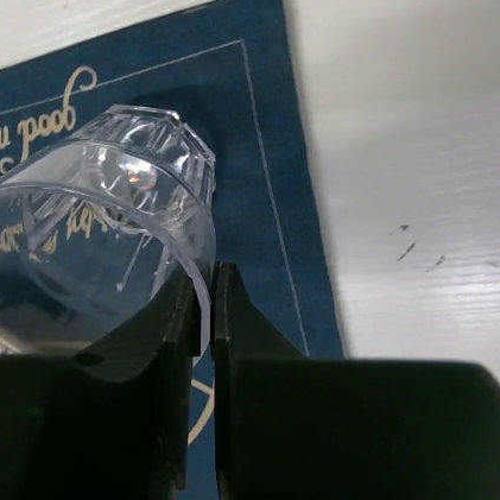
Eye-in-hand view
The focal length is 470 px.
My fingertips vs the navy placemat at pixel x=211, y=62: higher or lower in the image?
lower
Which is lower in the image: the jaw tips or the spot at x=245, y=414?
the spot at x=245, y=414
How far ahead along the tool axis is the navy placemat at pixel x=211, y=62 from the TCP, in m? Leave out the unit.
0.090
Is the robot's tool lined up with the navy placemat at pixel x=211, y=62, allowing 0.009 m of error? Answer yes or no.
no
